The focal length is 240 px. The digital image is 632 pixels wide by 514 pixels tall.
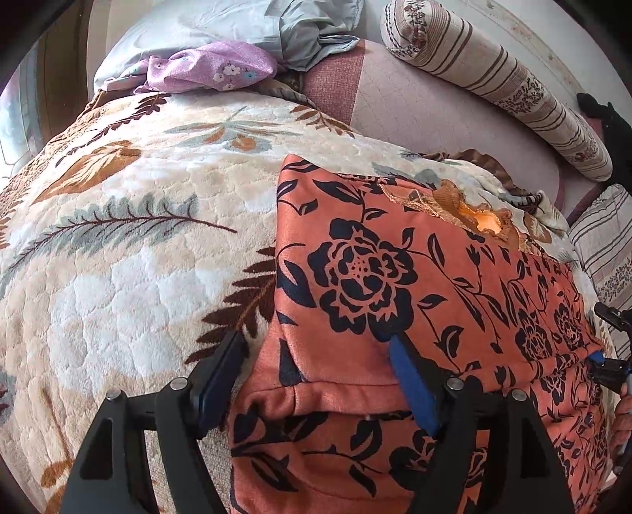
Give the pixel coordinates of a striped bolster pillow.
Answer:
[505, 82]

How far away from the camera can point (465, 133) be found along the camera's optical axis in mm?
351

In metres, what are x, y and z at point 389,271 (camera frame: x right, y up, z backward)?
(0.046, 0.000, -0.144)

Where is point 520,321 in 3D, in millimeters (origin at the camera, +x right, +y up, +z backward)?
(182, -44, -154)

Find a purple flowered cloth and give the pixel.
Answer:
[209,68]

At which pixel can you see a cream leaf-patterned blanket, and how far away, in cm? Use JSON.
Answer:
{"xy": [138, 237], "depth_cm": 13.6}

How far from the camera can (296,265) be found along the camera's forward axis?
0.419 ft

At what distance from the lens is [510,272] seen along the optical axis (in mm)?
185

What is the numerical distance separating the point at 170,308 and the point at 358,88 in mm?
433

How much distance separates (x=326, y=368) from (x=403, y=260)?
9.0 centimetres

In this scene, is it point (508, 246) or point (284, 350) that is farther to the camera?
point (508, 246)

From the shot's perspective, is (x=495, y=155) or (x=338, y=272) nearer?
(x=338, y=272)

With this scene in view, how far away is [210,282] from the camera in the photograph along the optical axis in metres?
0.13

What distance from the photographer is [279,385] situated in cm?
9.6

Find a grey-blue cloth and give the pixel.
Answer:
(300, 35)

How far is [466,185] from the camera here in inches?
12.72

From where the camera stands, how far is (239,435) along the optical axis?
7.7 centimetres

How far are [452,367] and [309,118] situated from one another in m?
0.37

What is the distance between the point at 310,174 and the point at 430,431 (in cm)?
17.4

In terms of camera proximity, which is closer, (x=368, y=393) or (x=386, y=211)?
(x=368, y=393)

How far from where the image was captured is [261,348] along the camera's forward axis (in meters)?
0.11
